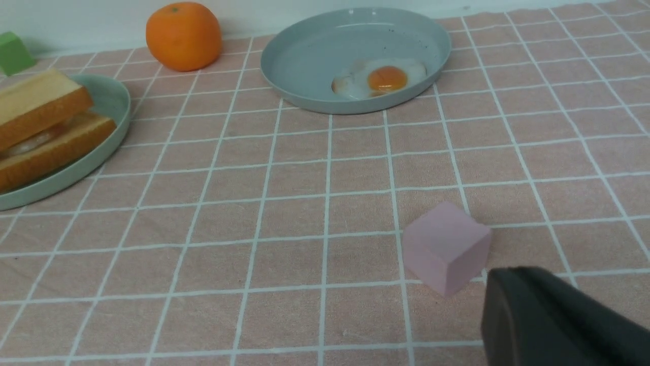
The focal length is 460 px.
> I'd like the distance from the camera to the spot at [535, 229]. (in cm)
The spot at [535, 229] has a depth from the camera of 29.4cm.
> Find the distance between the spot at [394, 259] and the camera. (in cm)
Measured from the camera, the spot at [394, 259] is 28.8cm away.
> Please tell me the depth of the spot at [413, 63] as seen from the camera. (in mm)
From the lens, the spot at [413, 63] is about 445mm away.
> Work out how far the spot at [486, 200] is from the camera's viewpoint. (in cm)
Seen from the camera, the spot at [486, 200] lies at a depth of 31.6cm.
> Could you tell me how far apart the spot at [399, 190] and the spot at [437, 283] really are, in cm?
As the crow flies, the spot at [399, 190] to the spot at [437, 283] is 9.1cm.
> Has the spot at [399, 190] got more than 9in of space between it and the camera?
yes
